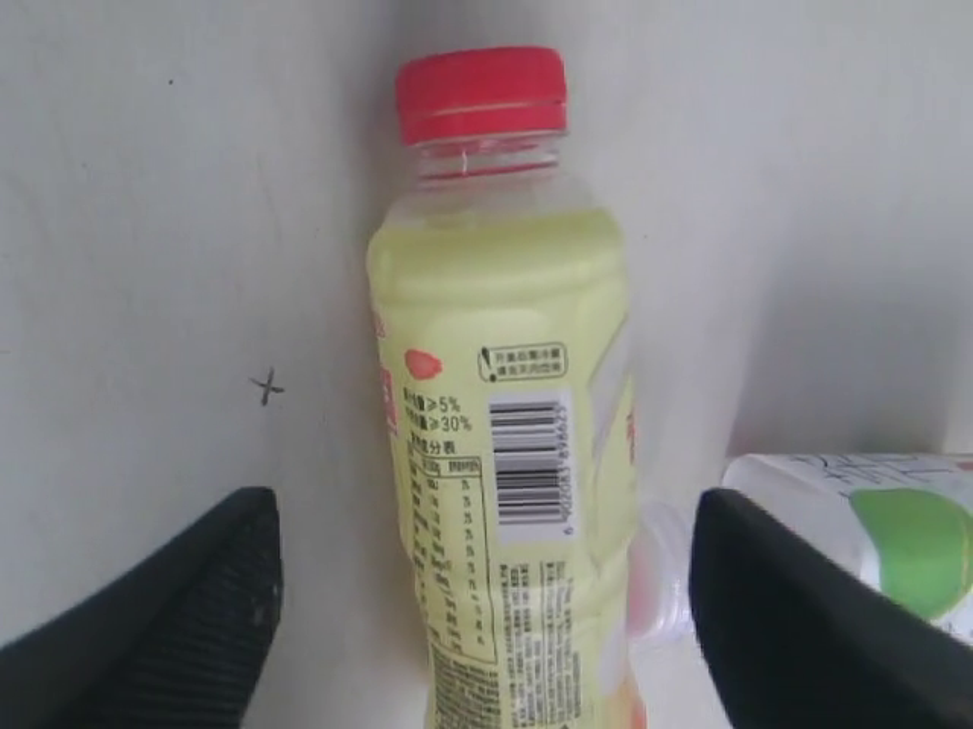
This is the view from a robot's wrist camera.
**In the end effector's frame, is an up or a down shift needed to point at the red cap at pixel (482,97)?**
Up

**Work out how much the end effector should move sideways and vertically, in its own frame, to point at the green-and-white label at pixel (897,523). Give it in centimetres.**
Right: 12.2 centimetres, then down: 5.7 centimetres

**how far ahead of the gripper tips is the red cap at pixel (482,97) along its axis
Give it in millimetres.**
Approx. 68 millimetres

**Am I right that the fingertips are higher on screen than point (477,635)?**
Yes

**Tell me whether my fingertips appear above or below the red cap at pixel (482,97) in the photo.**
Below

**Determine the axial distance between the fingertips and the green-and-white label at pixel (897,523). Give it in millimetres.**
Approx. 89 millimetres

